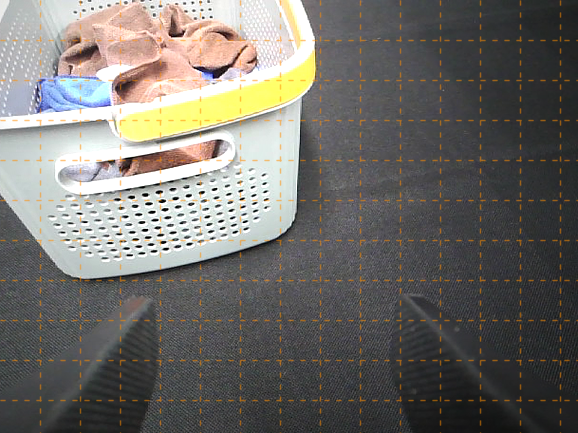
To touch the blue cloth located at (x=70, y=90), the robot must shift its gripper 20.3 cm to the left, 1.2 cm up and 40.0 cm forward.
